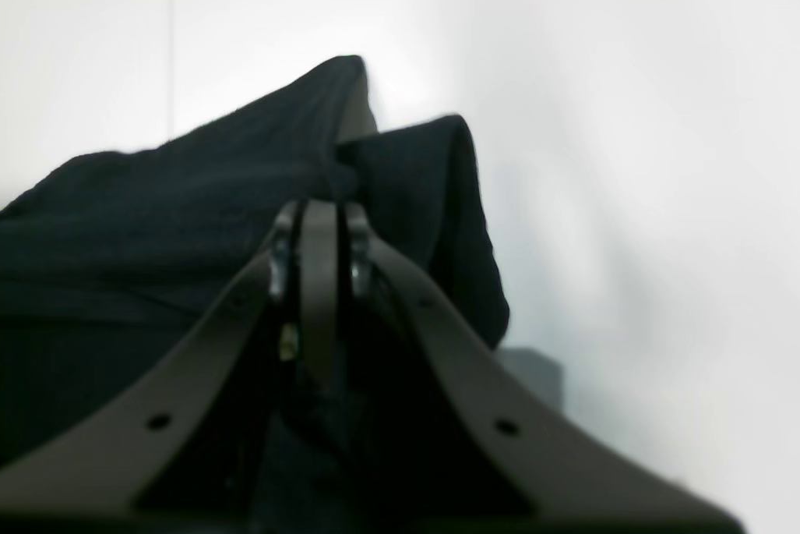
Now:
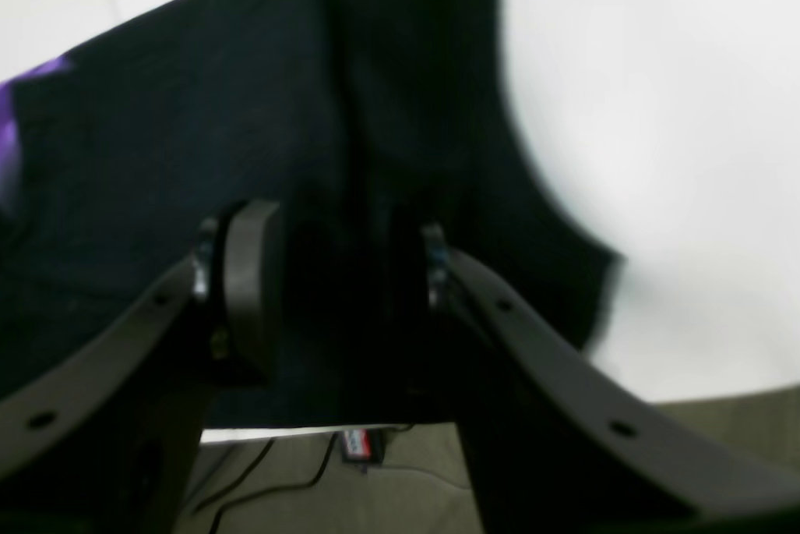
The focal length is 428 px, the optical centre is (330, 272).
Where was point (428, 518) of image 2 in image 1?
out of view
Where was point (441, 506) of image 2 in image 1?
out of view
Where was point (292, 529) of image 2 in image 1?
out of view
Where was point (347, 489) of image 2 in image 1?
out of view
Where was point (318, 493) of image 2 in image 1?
out of view
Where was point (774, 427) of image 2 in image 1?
out of view
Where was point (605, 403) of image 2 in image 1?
on the gripper
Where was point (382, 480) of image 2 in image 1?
out of view
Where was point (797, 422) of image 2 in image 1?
out of view
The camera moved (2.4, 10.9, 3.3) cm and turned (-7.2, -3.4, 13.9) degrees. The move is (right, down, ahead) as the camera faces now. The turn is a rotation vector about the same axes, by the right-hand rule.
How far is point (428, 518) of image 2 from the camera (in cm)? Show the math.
Match in image 1: out of view, so can't triangulate
Depth ~ 104.6 cm
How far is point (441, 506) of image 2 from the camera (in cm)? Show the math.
Match in image 1: out of view, so can't triangulate
Depth ~ 103.0 cm
